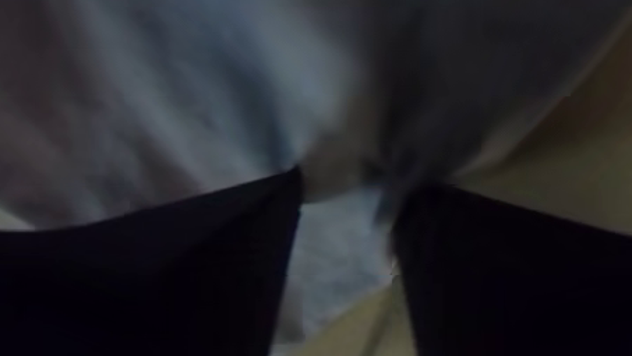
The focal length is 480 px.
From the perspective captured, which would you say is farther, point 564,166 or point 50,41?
point 564,166

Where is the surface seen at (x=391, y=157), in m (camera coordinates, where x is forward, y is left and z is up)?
(0.100, -0.016, 0.004)

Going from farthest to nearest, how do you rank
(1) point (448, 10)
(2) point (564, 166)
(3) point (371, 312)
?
(3) point (371, 312)
(2) point (564, 166)
(1) point (448, 10)

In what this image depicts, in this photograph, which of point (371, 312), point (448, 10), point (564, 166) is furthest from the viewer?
point (371, 312)

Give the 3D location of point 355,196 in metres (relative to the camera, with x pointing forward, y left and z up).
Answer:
(0.108, -0.009, -0.004)

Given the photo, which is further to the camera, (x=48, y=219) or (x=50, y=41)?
(x=48, y=219)

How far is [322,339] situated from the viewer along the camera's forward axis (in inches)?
6.66

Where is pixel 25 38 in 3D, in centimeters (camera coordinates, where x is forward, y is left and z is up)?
(8.4, 6.1, 2.5)

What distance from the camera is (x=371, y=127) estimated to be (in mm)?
95

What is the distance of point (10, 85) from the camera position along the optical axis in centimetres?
9.2

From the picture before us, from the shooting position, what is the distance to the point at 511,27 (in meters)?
0.08

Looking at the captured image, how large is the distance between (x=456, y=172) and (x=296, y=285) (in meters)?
0.06

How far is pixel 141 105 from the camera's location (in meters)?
0.10

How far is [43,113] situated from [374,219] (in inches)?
3.18

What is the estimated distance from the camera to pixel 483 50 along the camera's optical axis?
0.271 ft

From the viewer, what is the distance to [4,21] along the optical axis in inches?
3.18

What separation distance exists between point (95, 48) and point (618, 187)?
0.14 metres

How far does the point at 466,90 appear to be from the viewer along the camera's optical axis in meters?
0.09

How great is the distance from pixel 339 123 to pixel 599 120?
0.06 meters

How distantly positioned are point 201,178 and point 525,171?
0.08 m

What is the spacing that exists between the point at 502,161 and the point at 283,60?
0.179ft

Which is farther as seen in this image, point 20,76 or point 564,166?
point 564,166

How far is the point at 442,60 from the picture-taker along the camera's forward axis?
8.4cm
